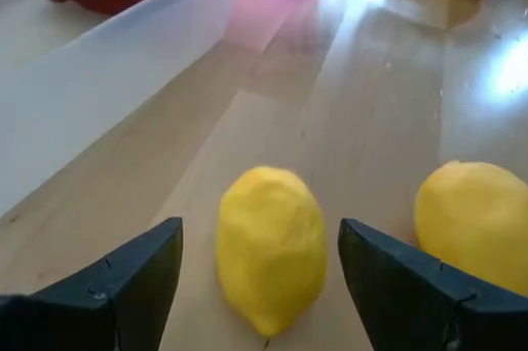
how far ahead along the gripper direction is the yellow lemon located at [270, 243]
11 mm

